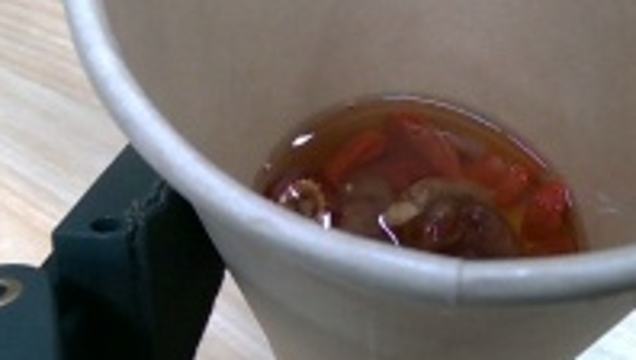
how far apart the spot at pixel (1, 14) and the spot at pixel (534, 104)
Report lengths in inches. Roughly is fine. Leave out the unit.
7

Report the point-to-point distance between the spot at pixel (72, 78) and the spot at pixel (69, 152). Report lengths in inches. Roughly is fine. Leave out the unit.
1

From the camera, how far is the spot at pixel (72, 78) (inches)? Roughly is fine. Leave out the unit.
8

Next: depth of the spot at pixel (534, 104) minus depth of the spot at pixel (152, 265). Report lengths in inches. Roughly is fine. Leave out the unit.
2

Find the depth of the spot at pixel (65, 62). Report lengths in inches. Roughly is fine. Leave out the unit.
9

How much distance lies between the spot at pixel (65, 62) and the spot at pixel (152, 265), point to point (inches)? Roughly is fine. Leave out the unit.
6

I want to know how far the spot at pixel (1, 14) is from the camera. Report lengths in inches. Roughly is fine. Leave out the unit.
9

The spot at pixel (1, 62) — depth (inches)? Roughly is fine. Leave out the unit.
9

